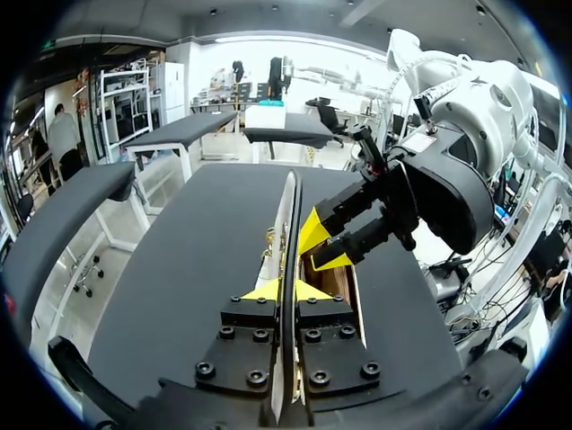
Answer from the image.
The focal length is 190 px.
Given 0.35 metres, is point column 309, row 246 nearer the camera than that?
Yep.
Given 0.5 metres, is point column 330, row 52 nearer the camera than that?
Nope.
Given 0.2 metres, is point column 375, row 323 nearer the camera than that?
Nope.
